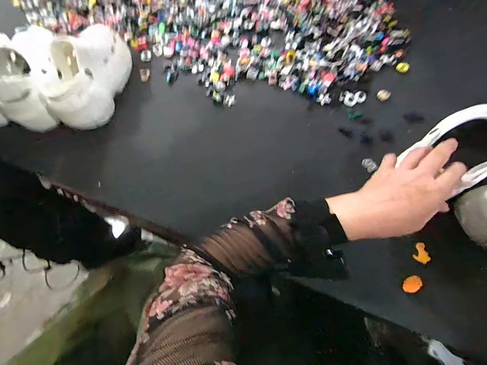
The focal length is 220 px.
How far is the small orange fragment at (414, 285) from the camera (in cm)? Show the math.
Edges: (402, 284), (423, 284)
Actual span ≈ 3.2 cm
Apparent span = 423 − 402 = 21 px
Distance from the camera = focal length × actual span ÷ apparent span = 220 × 3.2 ÷ 21 = 33.5 cm
